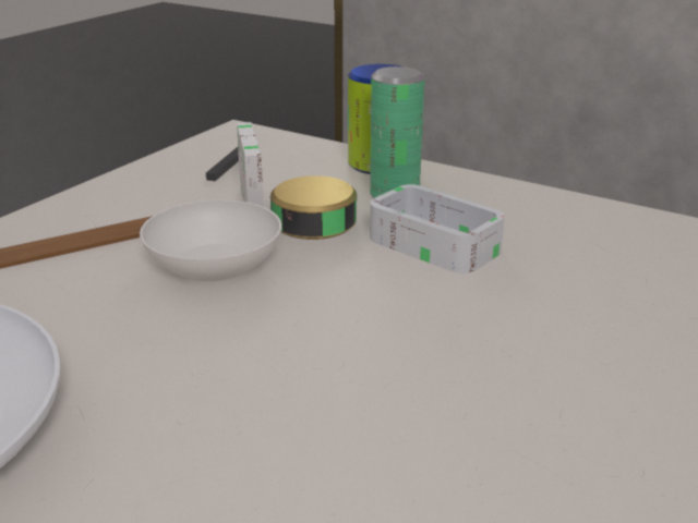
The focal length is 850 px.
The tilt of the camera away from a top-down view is 63 deg.
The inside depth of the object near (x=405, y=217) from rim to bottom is 30 mm.
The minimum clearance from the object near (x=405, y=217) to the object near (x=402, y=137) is 31 mm.
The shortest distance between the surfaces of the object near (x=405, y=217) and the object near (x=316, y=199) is 20 mm.
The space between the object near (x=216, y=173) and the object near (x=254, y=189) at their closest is 42 mm.
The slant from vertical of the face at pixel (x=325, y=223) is 0 deg.
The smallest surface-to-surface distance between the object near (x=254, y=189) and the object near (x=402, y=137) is 118 mm.
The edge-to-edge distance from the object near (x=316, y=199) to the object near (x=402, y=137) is 38 mm.
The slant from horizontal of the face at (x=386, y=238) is 90 deg.
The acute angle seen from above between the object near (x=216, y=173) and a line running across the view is 73 deg.
